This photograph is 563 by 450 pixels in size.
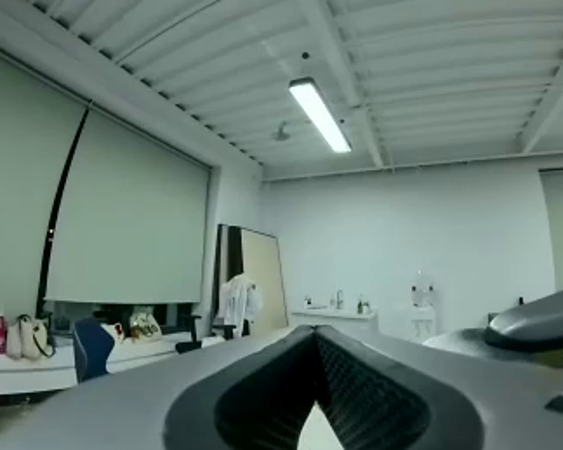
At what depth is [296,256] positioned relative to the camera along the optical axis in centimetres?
413.7

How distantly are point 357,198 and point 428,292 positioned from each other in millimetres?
1687

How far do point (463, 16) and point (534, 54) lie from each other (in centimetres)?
85.5

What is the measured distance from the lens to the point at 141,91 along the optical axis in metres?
2.454

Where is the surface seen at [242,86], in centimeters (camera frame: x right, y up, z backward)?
(-41.9, 139.4, -244.0)

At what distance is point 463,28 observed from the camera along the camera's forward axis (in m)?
1.378

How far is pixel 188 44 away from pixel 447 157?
340.0cm

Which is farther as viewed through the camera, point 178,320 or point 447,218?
point 178,320

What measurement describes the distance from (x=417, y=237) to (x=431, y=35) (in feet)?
8.372

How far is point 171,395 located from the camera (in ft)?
0.276

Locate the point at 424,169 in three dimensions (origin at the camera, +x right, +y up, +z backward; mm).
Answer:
(2076, 791, -3412)

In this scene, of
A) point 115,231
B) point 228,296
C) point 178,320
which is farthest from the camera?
point 178,320

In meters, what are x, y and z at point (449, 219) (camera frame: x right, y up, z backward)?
(2.268, 0.037, -3.148)

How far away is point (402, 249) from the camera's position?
3.400 meters

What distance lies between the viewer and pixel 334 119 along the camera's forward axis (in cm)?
222.2

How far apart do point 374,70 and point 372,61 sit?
109 mm

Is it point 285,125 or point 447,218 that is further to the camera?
point 447,218

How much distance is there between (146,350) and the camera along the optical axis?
261.5 cm

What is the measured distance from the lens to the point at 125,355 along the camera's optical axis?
7.837ft

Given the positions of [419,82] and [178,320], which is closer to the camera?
[419,82]

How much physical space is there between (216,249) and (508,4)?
3.943 meters

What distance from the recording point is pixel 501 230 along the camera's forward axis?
2.785 m

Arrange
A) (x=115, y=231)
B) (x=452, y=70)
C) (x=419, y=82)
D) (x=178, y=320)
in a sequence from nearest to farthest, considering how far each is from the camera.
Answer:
(x=452, y=70)
(x=419, y=82)
(x=115, y=231)
(x=178, y=320)
